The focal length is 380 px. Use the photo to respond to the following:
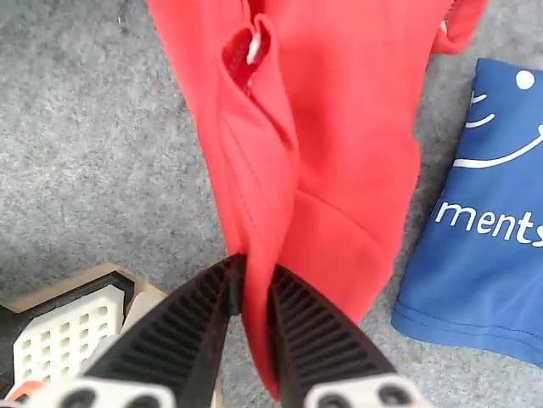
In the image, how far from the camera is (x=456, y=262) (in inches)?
8.79

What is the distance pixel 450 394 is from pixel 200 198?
227 millimetres

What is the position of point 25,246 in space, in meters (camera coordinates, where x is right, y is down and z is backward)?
(-0.135, 0.022, -0.204)

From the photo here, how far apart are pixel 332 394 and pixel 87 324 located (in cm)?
17.2

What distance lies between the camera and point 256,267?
0.128 m

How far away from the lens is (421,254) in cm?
23.0

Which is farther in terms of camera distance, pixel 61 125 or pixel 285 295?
pixel 61 125

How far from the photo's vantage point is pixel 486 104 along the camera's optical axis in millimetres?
206

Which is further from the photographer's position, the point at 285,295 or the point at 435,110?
the point at 435,110

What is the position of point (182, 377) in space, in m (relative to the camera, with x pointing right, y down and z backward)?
(-0.021, 0.037, -0.083)

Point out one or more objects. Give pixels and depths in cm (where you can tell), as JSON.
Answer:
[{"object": "blue shirt", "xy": [474, 221], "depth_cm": 21.9}, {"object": "red shirt", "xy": [340, 128]}]

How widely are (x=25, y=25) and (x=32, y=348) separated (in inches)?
6.39

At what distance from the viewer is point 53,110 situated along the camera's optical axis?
19.1cm

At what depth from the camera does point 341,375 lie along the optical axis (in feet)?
0.271

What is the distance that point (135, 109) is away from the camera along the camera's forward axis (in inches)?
7.75

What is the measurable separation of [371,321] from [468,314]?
2.29 inches

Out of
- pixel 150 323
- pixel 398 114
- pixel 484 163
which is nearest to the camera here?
pixel 150 323

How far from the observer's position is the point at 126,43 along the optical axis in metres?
0.189
